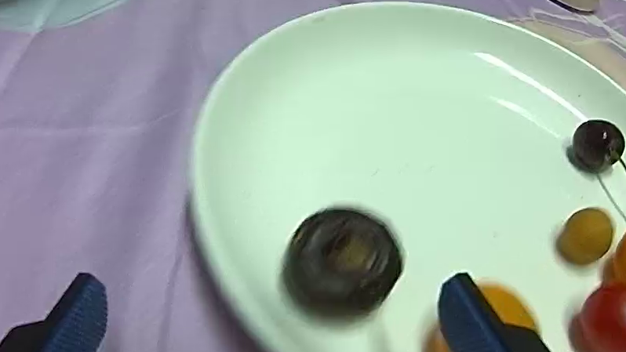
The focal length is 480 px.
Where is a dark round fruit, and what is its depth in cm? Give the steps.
Position in the image: (343, 262)
Edges: (294, 234), (387, 293)
Apparent size = √((387 - 294)² + (293 - 234)²) = 110 px
Real size ≈ 3.8 cm
Depth = focal length × real size / apparent size = 480 × 3.8 / 110 = 16.6 cm
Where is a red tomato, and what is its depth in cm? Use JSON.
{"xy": [613, 324], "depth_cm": 13.3}
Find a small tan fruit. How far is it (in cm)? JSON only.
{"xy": [583, 236], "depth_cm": 17.5}
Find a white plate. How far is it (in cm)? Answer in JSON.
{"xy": [350, 89], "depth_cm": 25.2}
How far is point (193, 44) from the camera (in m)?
0.300
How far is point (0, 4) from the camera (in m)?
0.345
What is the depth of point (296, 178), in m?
0.209
